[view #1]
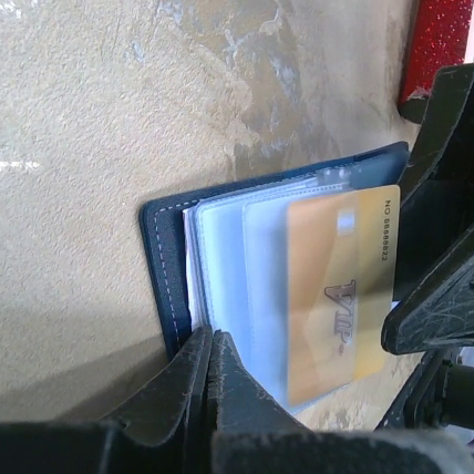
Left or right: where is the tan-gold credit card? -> right
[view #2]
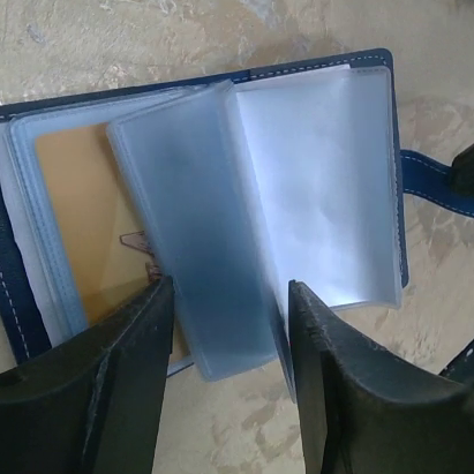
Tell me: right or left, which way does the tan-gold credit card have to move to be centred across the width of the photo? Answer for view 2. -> right
